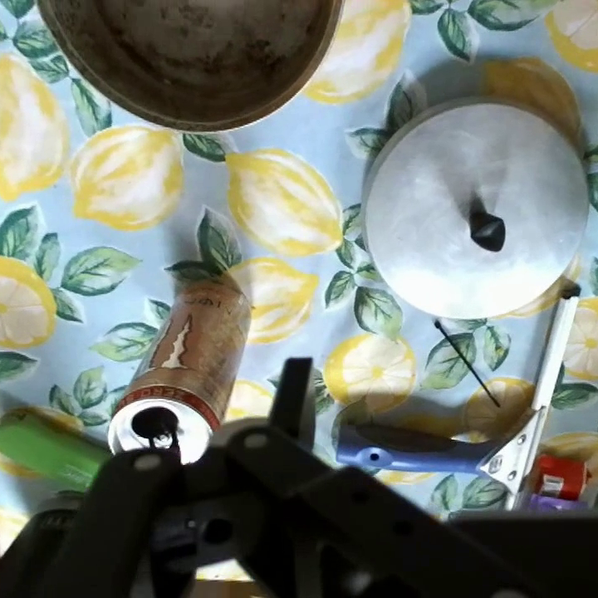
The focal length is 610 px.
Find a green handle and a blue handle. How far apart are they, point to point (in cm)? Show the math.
Green handle: at (32, 441), depth ≈ 47.2 cm
Blue handle: at (379, 447), depth ≈ 48.3 cm
Gap across the image ≈ 26.9 cm
Depth gap = 48.3 - 47.2 = 1.1 cm
Total distance = sqrt(gap across the image^2 + depth gap^2) = sqrt(26.9^2 + 1.1^2) = 26.9 cm
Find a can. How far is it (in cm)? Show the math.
Pixel: (187, 370)
Opposite edges: (147, 352), (228, 396)
Span in pixels = sqrt((228 - 147)^2 + (396 - 352)^2) = 92 px
Real span ≈ 5.2 cm
Distance from the camera = focal length * real span / span in pixels = 610 * 5.2 / 92 = 34.5 cm
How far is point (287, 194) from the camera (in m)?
0.419
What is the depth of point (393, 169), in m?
0.393
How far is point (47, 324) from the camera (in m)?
0.451
